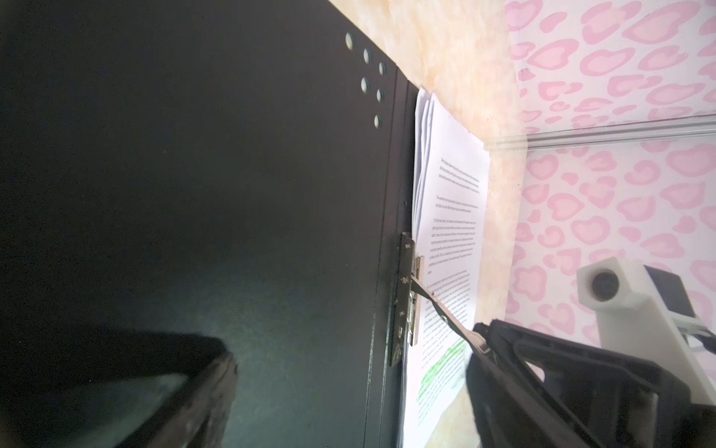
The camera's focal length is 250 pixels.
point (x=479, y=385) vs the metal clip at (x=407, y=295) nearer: point (x=479, y=385)
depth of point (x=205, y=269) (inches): 3
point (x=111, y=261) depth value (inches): 3
